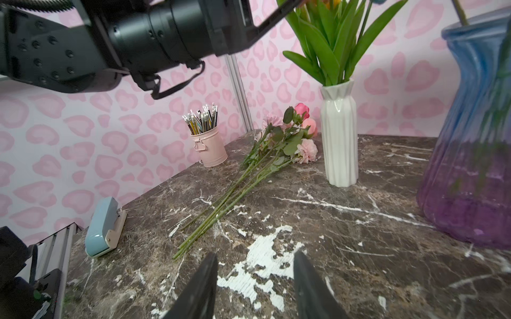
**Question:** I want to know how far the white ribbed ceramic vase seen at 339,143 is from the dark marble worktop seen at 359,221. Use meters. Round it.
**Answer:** around 0.12 m

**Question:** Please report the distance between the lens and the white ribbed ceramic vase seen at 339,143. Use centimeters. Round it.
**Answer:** around 32 cm

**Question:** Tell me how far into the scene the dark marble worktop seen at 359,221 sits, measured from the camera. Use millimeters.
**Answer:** around 281 mm

